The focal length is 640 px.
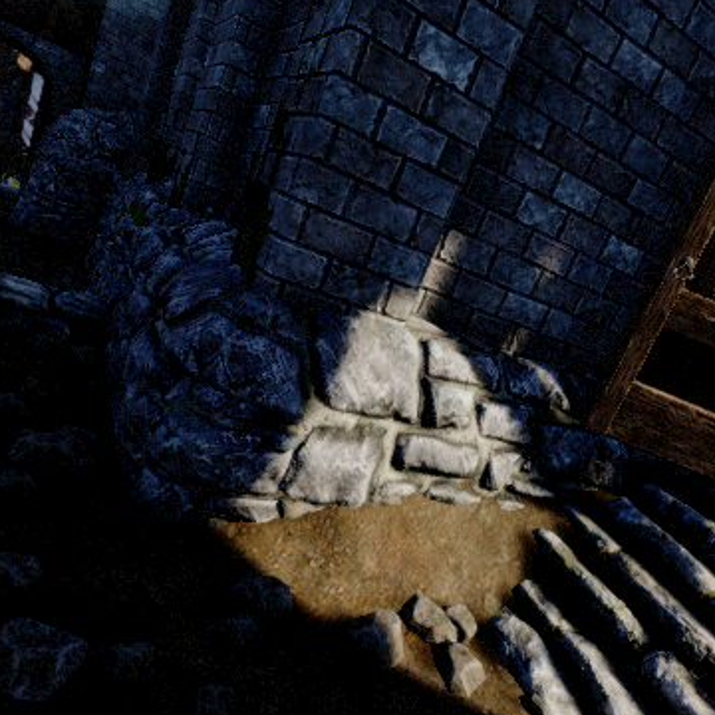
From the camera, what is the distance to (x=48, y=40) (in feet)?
42.0

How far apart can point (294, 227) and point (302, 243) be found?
8 centimetres

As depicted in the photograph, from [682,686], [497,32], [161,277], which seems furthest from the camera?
[161,277]

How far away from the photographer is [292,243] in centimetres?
311

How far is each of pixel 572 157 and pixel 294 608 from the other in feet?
9.80

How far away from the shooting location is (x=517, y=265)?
397 cm

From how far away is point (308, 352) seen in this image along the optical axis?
10.3 feet

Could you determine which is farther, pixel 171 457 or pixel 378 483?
pixel 378 483

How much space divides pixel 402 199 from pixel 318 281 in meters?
0.58

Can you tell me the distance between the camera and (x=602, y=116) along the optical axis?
385 cm

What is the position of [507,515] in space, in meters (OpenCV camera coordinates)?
(0.92, 0.98, 3.78)

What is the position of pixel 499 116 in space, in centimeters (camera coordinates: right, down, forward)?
(78, -129, 361)

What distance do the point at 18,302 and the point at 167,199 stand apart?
1961 mm

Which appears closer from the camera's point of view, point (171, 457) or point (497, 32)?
point (171, 457)

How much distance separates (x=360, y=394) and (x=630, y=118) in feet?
7.86

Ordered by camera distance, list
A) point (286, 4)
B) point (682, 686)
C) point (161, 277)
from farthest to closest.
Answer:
point (286, 4) → point (161, 277) → point (682, 686)

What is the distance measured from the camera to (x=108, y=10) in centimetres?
1287

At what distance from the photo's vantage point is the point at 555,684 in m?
2.79

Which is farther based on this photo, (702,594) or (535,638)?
(702,594)

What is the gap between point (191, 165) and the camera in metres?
5.60

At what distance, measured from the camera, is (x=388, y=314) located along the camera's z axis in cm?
342

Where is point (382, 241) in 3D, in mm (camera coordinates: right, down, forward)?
(128, -566, 3274)

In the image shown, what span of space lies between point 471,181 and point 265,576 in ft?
7.90
